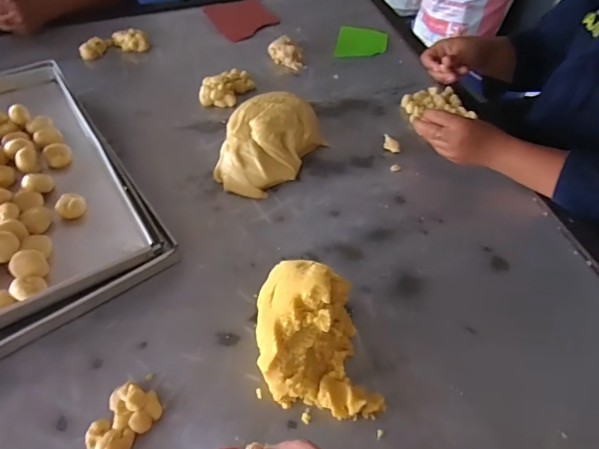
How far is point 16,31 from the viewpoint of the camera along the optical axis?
0.98 meters

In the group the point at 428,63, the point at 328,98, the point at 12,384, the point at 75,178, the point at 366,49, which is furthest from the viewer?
the point at 366,49

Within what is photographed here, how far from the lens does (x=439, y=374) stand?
1.686 ft

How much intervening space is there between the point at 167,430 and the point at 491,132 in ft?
1.92

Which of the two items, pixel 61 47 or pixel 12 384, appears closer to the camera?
pixel 12 384

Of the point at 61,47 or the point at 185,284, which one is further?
the point at 61,47

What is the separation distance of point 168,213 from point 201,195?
0.06 metres

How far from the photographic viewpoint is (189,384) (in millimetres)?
516

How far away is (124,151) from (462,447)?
0.66 metres

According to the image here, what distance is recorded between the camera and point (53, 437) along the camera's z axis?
0.48m

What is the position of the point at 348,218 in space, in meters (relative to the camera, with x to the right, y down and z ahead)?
(0.073, -0.008, 0.666)

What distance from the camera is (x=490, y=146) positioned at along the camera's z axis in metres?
0.66

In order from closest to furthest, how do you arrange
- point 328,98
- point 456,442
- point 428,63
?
point 456,442
point 428,63
point 328,98

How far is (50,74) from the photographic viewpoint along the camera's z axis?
0.84 meters

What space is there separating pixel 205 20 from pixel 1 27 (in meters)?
0.43

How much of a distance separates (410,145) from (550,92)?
0.26 m

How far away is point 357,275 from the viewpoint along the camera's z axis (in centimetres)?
60.6

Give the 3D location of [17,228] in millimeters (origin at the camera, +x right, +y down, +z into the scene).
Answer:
(-367, 6, 582)

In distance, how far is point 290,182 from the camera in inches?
28.10

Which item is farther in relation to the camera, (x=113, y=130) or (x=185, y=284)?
(x=113, y=130)

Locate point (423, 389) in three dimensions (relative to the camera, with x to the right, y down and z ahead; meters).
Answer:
(0.141, 0.187, 0.503)

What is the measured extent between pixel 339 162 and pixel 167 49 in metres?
0.51

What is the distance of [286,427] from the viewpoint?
48.2 cm
